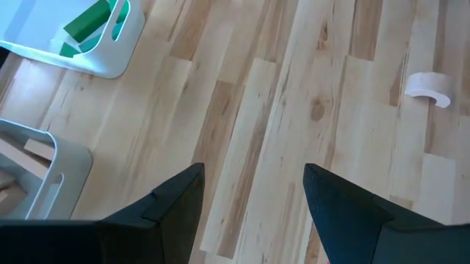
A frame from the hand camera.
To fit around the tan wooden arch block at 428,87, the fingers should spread 3 centimetres.
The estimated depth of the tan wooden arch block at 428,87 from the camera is 32 centimetres.
